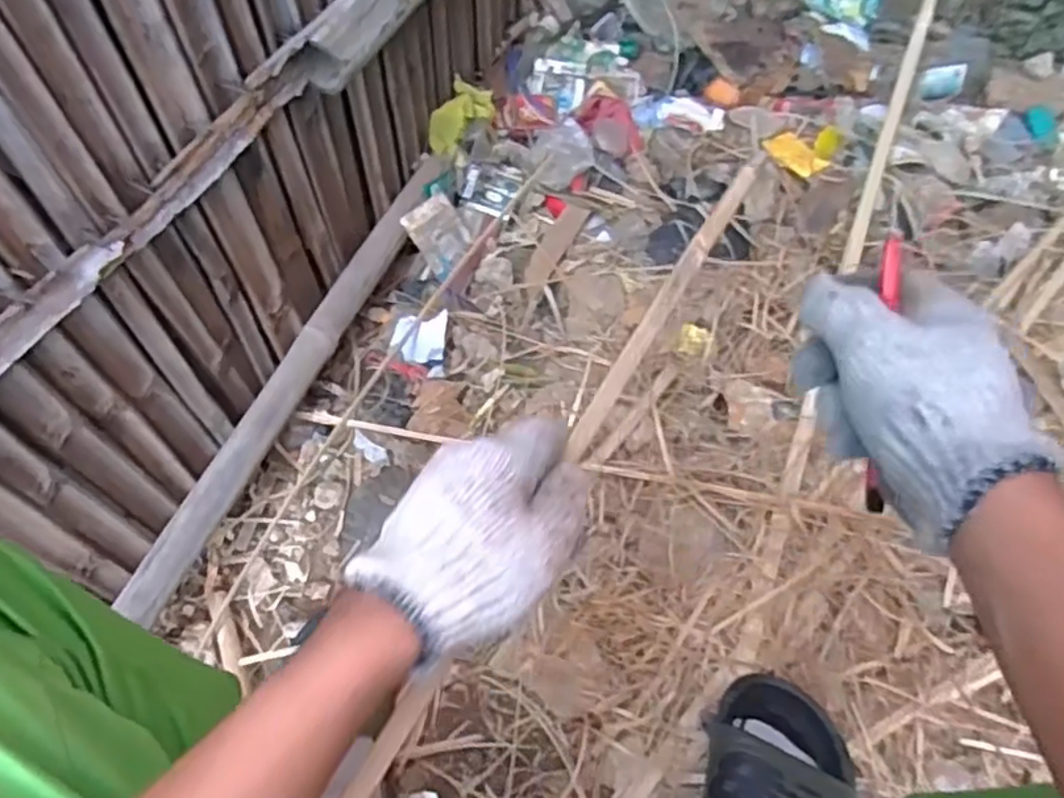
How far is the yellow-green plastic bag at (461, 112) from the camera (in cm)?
105.9
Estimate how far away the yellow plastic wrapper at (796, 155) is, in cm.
105.7
